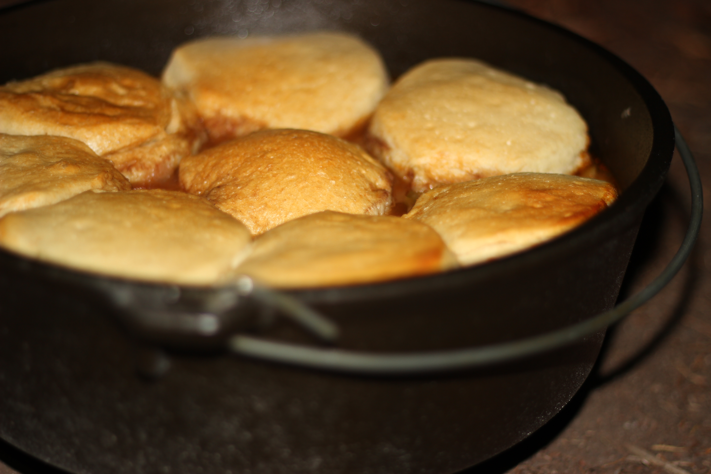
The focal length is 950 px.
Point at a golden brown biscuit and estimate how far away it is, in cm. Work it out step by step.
Location: (280, 83)
Edges: (163, 81), (387, 83)
Size in the image = sqrt((387 - 163)^2 + (83 - 81)^2) = 224 px
Real size ≈ 7.8 cm
Distance from the camera = focal length * real size / size in the image = 950 * 7.8 / 224 = 33.1 cm
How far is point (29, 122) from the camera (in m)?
0.29
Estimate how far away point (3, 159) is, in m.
0.27
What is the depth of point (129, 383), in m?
0.23
